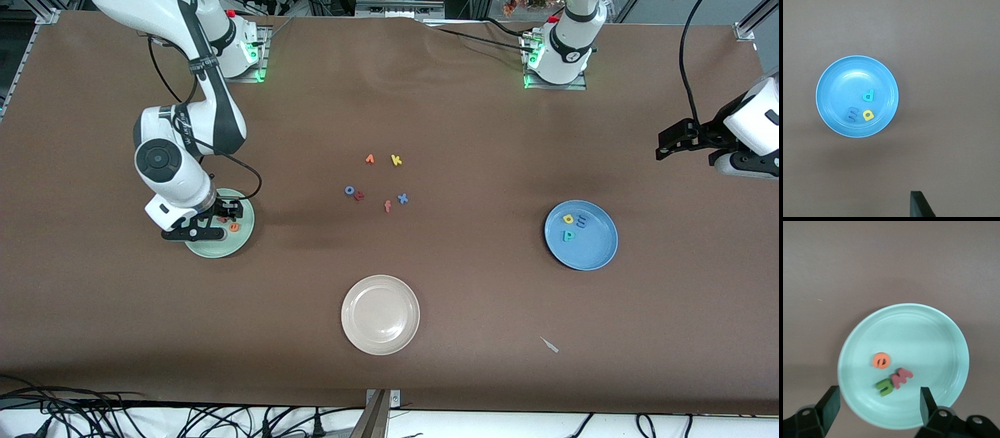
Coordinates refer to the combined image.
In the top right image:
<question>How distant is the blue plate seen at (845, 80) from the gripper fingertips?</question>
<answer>408mm</answer>
